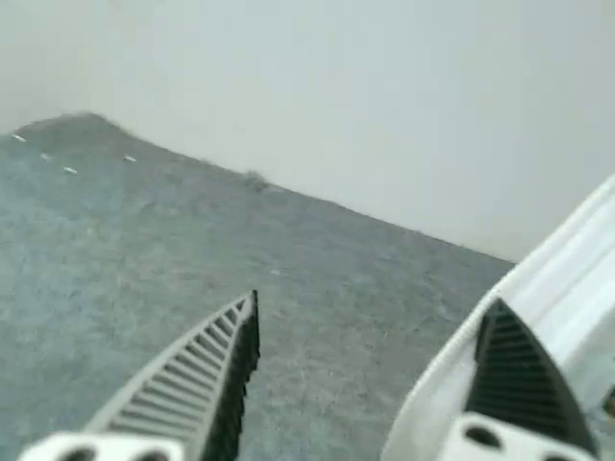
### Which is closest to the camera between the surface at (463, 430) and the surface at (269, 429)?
the surface at (463, 430)

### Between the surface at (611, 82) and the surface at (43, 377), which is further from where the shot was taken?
the surface at (611, 82)

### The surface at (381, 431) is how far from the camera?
approx. 282mm

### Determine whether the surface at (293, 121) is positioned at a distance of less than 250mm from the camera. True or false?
false

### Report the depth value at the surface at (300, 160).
approx. 496mm

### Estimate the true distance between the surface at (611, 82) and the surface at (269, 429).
approx. 381mm

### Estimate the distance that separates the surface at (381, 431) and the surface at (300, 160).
approx. 305mm

